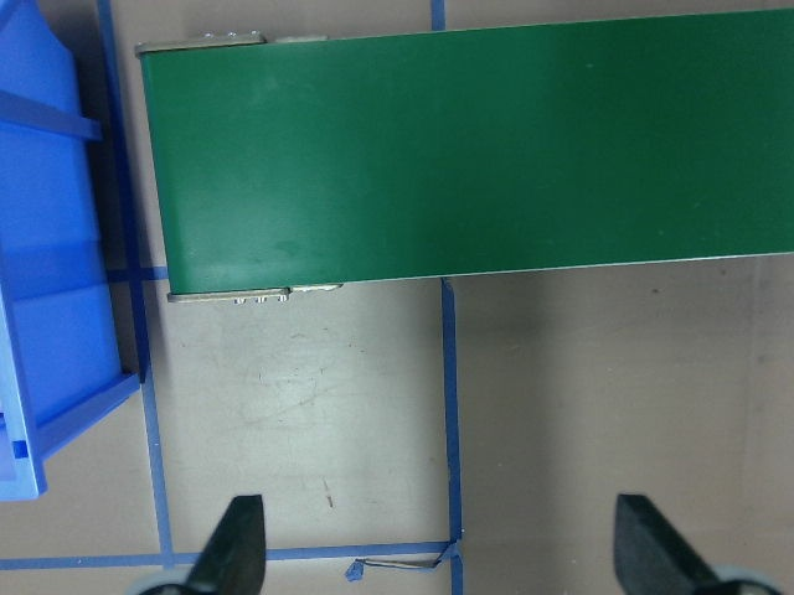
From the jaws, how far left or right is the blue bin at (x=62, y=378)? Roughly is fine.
Left: 23 centimeters
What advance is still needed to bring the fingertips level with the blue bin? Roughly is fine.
21 centimeters
